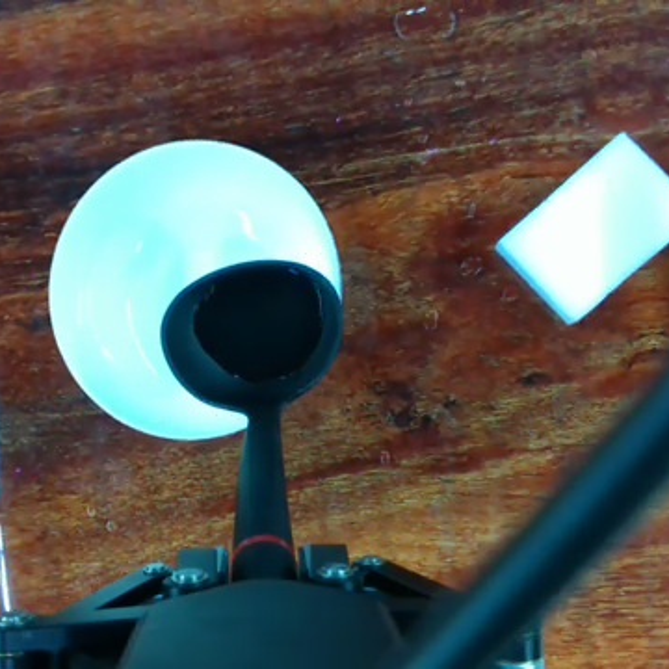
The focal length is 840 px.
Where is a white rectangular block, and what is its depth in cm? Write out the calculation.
Pixel: (619, 210)
Opposite edges: (533, 287), (662, 172)
Size in pixels = √((662 − 533)² + (287 − 172)²) = 173 px
True size ≈ 10.3 cm
Depth = focal length × true size ÷ size in pixels = 840 × 10.3 ÷ 173 = 50.0 cm
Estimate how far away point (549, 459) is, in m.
0.553
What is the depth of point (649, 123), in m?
0.547
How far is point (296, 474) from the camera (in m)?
0.582
